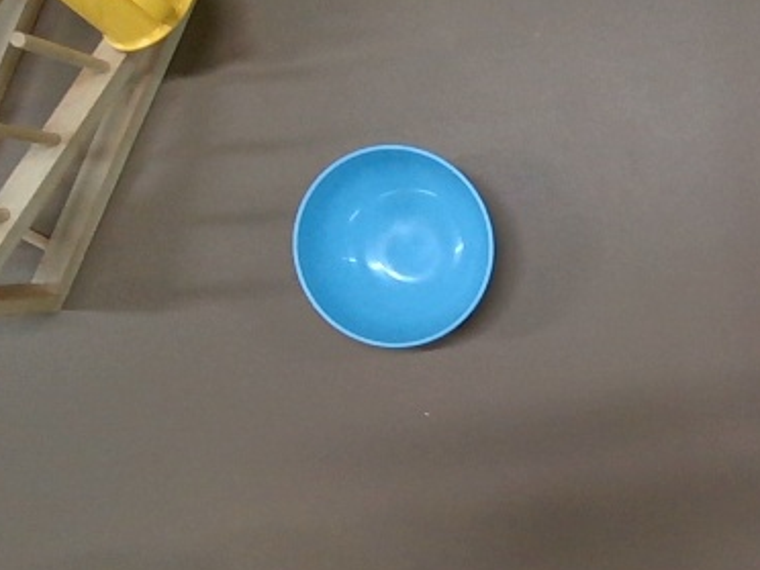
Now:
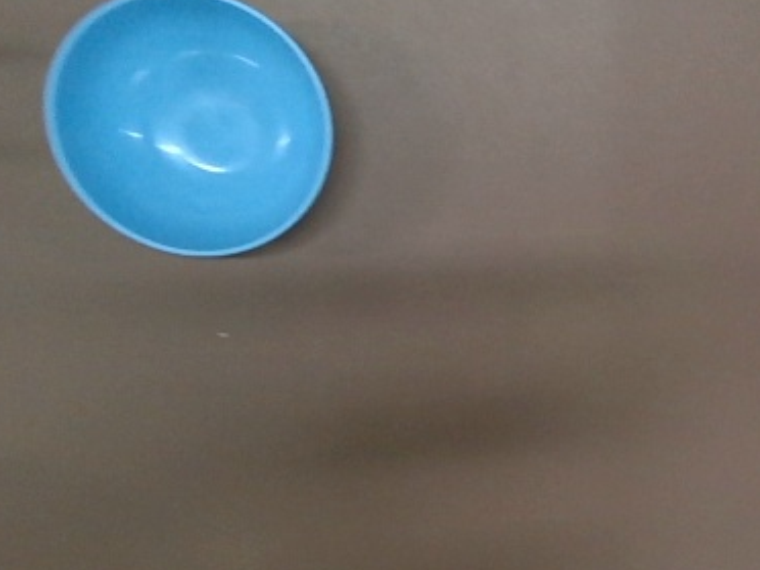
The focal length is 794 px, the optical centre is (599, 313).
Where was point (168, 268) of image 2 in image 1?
[382, 362]
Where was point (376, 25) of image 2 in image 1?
[522, 149]
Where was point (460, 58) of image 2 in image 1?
[591, 163]
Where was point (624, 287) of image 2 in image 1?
[757, 338]
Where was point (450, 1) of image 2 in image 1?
[577, 119]
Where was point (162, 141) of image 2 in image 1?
[371, 262]
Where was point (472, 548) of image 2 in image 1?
out of view
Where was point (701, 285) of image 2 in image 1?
out of view
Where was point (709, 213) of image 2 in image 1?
out of view
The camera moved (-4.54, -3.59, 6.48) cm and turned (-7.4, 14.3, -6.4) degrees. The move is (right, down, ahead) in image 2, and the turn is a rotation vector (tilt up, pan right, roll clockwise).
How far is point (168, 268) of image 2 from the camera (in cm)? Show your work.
Match in image 1: (382, 362)
Lens distortion: small
Without the rotation = (382, 362) rotated by (7.4, -14.3, 6.4) degrees = (149, 219)
Disparity in y = 219 - 268 = -49 px
Pixels from centre = 219 - 313 = -94 px
Depth = (focal length · move down - pixels from centre · move ahead) / disparity = (794 · (-3.59) - (-94) · 6.48) / (-49) = (-2850.46 - (-609.12)) / (-49) = -2241.34 / (-49) = 45.7 cm
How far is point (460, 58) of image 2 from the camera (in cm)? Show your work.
Match in image 1: (591, 163)
Lens distortion: small
Without the rotation = (591, 163) rotated by (7.4, -14.3, 6.4) degrees = (409, 35)
Disparity in x = 409 - 460 = -51 px
Pixels from centre = 409 - 599 = -190 px
Depth = (focal length · move right - pixels from centre · move ahead) / disparity = (794 · (-4.54) - (-190) · 6.48) / (-51) = (-3604.76 - (-1231.2)) / (-51) = -2373.56 / (-51) = 46.5 cm
